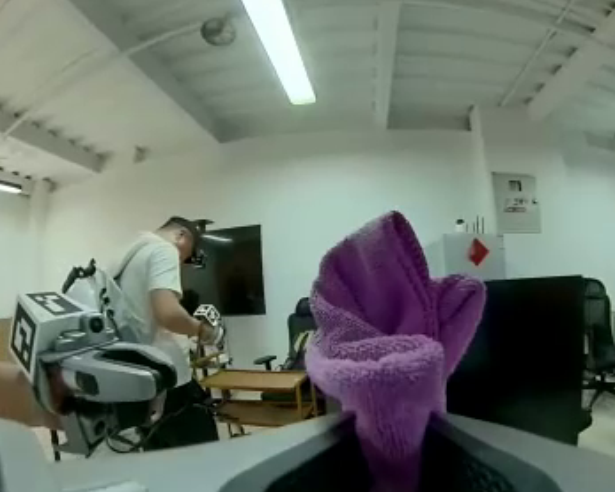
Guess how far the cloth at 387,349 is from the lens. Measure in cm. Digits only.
8.3
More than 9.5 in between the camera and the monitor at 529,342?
Yes
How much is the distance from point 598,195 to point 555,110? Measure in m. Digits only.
1.005
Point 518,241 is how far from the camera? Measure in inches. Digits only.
68.4
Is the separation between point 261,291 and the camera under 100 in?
Yes
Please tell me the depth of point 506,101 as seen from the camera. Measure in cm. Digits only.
183.8
